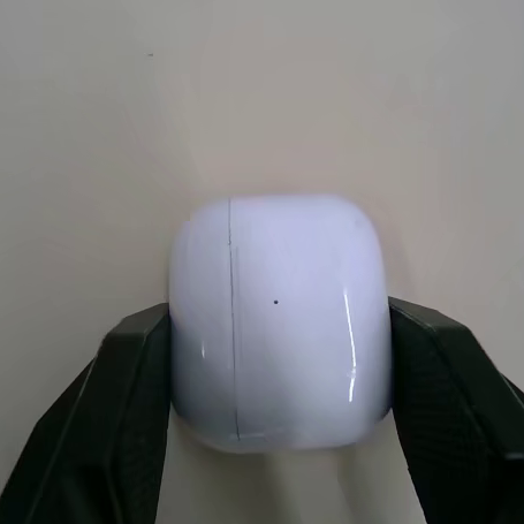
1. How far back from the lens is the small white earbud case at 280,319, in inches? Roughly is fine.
The camera is 3 in from the small white earbud case at 280,319.
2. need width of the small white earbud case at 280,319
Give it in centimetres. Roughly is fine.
4 cm or so.
